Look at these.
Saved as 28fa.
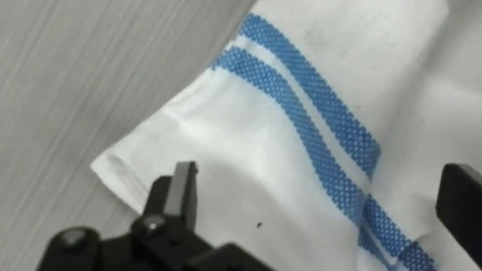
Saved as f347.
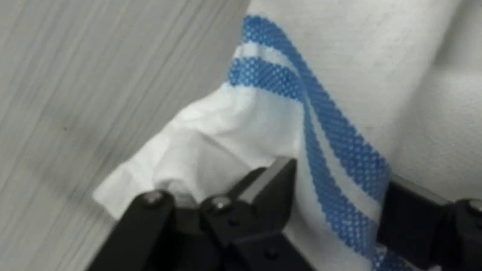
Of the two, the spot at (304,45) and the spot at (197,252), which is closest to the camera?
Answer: the spot at (197,252)
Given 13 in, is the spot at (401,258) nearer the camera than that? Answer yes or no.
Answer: yes
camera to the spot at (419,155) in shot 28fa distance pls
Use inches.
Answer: 7.1 in
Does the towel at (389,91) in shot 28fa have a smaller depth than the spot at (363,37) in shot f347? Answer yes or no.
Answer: no
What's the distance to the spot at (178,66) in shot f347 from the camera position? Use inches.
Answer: 6.5 in
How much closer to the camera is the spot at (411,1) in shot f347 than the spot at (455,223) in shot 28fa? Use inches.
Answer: 1.1 in
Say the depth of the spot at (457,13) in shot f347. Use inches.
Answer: 5.2 in
